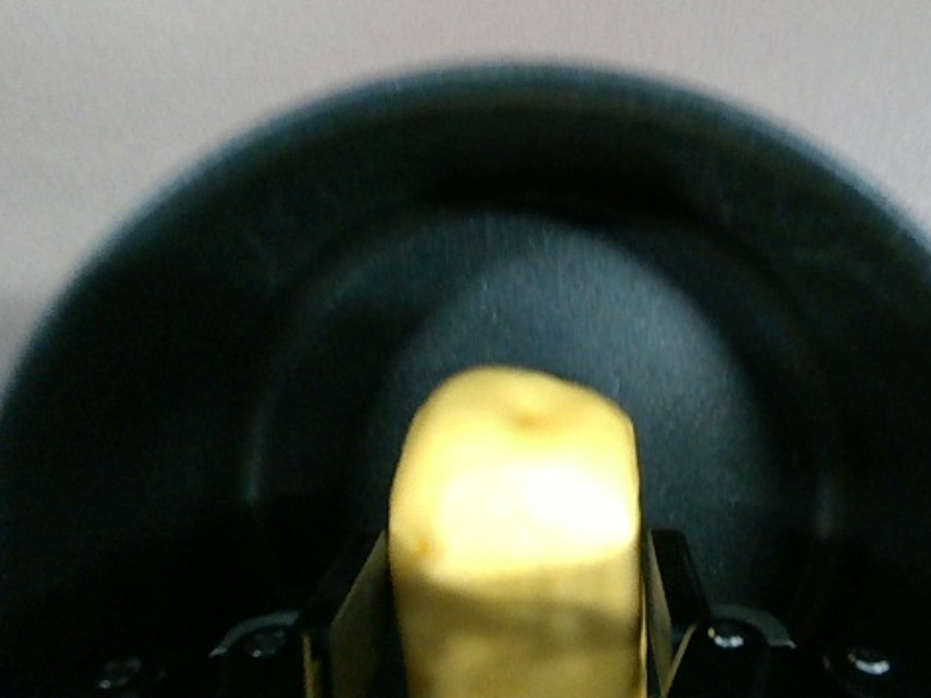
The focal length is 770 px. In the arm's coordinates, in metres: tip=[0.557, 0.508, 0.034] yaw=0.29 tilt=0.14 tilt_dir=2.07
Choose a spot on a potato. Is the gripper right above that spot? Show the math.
Potato: pixel (519, 570)
Where the gripper would land: (516, 566)
Gap right in the picture ≈ 0.002 m
Gap up in the picture ≈ 0.007 m
Picture right, in the arm's axes = (cos(yaw), sin(yaw)) = (cos(0.29), sin(0.29)) = (0.958, 0.286)
Picture up, in the arm's axes = (-sin(yaw), cos(yaw)) = (-0.286, 0.958)
Move = gap right × picture right + gap up × picture up = 0.002 × (0.958, 0.286) + 0.007 × (-0.286, 0.958) = (0.000, 0.007) m
Target = tip + move = (0.557, 0.508) + (0.000, 0.007) = (0.557, 0.515) m
Length of the move = √(0.000² + 0.007²) = 0.007 m
Lined up (within 0.02 m)? 0.007 < 0.02, so yes
